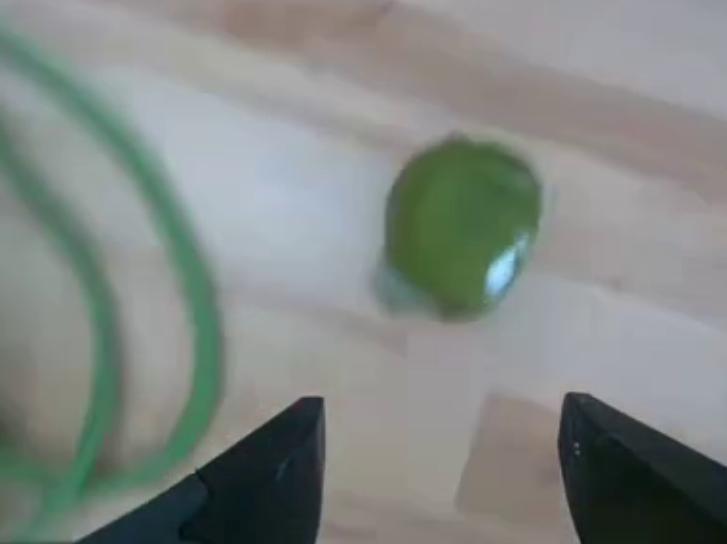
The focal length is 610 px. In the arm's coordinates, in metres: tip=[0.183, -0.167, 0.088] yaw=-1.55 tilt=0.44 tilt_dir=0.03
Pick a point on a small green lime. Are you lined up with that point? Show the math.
Small green lime: pixel (463, 227)
Spot straight below the gripper: (416, 393)
Error right in the image ≈ 0.012 m
Error up in the image ≈ 0.051 m
Image right, in the arm's axes = (cos(yaw), sin(yaw)) = (cos(-1.55), sin(-1.55)) = (0.021, -1.000)
Image up, in the arm's axes = (-sin(yaw), cos(yaw)) = (1.000, 0.021)
Move = error right × image right + error up × image up = 0.012 × (0.021, -1.000) + 0.051 × (1.000, 0.021) = (0.051, -0.011) m
Target = tip + move = (0.183, -0.167) + (0.051, -0.011) = (0.234, -0.178) m
Length of the move = √(0.051² + (-0.011)²) = 0.052 m
Lined up (within 0.02 m)? 0.052 ≥ 0.02, so no
